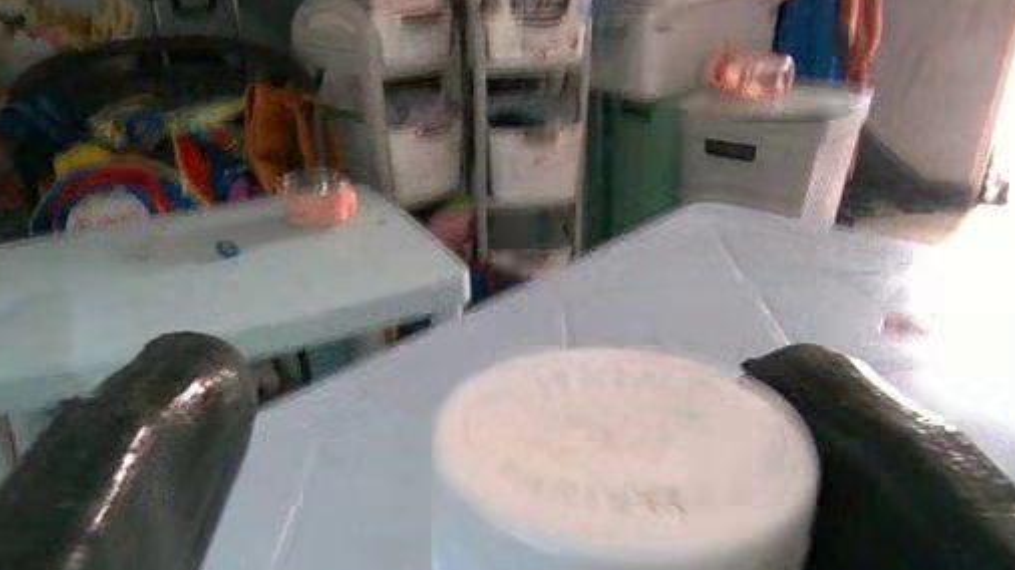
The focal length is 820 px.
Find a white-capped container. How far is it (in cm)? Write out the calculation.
Position in the image: (624, 500)
Edge pixels: (439, 497), (803, 558)
Size in pixels = √((803 − 439)² + (558 − 497)²) = 369 px
Actual size ≈ 3.4 cm
Distance = focal length × actual size / size in pixels = 820 × 3.4 / 369 = 7.6 cm
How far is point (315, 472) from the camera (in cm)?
32.5
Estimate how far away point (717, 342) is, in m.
0.422
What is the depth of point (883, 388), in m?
0.084
